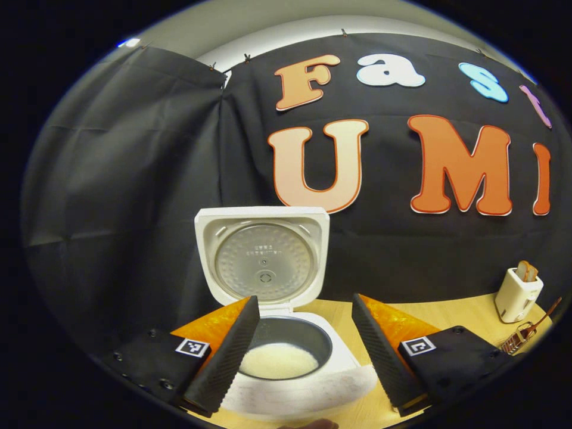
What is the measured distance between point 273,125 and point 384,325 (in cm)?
72.1

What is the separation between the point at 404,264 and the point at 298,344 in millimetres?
399

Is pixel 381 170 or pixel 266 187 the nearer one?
pixel 381 170

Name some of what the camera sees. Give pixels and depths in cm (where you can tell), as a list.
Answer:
- wire holder (518, 341)
- table (447, 313): 39.1 cm
- white rice cooker (304, 381)

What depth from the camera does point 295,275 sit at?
0.37 m

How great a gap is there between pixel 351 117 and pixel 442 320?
799 mm

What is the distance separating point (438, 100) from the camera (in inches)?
12.68

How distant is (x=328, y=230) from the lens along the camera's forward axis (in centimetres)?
34.3

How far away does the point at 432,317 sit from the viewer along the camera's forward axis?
405mm

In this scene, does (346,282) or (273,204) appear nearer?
(346,282)

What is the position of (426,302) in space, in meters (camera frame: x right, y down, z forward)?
(0.511, 0.373, 0.487)

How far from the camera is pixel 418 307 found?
482mm

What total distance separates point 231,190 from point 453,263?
86.5 centimetres

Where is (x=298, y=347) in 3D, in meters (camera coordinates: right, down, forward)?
(0.022, 0.368, 0.358)

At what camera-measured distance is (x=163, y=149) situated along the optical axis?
0.57m

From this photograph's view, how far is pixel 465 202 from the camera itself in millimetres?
341

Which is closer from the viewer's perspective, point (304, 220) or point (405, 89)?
point (304, 220)

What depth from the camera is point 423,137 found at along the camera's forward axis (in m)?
0.37
